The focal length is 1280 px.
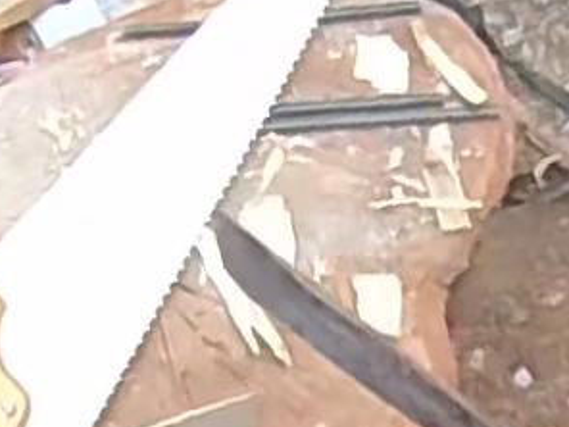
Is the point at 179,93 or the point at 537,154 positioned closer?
the point at 179,93

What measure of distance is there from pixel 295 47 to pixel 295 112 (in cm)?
4.2

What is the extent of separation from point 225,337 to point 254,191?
0.300 feet

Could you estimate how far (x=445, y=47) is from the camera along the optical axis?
2.690ft

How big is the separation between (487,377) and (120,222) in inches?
25.87

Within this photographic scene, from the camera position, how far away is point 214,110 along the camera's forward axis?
2.595ft

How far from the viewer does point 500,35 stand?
4.629ft

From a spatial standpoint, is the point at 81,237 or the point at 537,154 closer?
the point at 81,237

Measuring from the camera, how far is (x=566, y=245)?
53.90 inches

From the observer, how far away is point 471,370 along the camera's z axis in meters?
1.325

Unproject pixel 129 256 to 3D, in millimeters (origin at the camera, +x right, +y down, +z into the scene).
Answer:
(-92, 26, 763)

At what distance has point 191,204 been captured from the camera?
0.773 meters

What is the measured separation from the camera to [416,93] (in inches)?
31.99

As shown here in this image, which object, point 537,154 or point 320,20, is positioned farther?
point 537,154

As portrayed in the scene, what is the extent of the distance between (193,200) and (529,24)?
73.9 cm

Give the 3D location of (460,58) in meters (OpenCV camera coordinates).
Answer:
(0.110, -0.097, 0.818)

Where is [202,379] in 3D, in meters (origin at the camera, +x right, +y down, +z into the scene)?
(-0.048, 0.099, 0.761)

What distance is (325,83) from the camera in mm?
810

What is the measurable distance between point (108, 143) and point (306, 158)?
0.404 feet

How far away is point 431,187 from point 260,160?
10.7 cm

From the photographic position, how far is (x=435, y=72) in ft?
2.675
